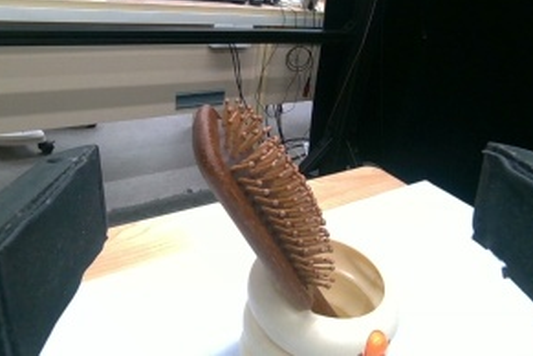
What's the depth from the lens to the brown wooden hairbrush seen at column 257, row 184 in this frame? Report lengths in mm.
192 millimeters

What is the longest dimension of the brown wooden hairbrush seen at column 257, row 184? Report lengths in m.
0.119 meters

